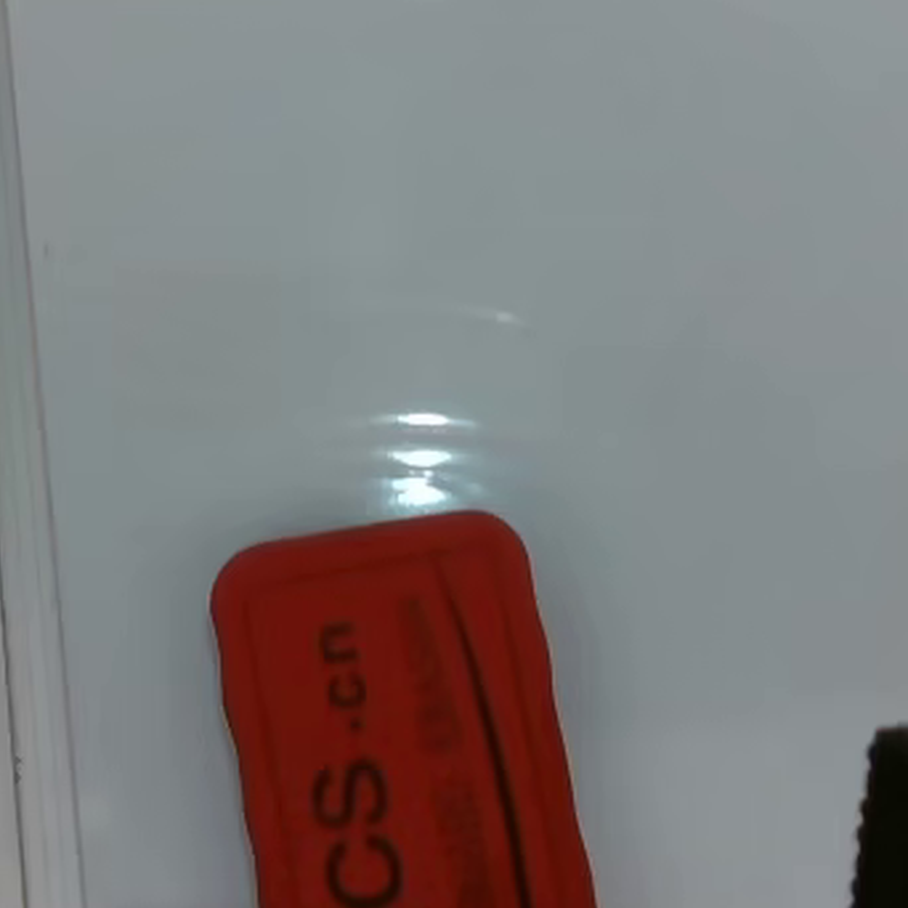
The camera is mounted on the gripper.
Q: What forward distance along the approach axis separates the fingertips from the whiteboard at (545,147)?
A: 196 mm
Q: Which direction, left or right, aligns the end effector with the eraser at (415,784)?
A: Right
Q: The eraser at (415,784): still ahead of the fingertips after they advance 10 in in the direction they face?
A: No
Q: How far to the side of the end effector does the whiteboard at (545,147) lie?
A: 45 mm right
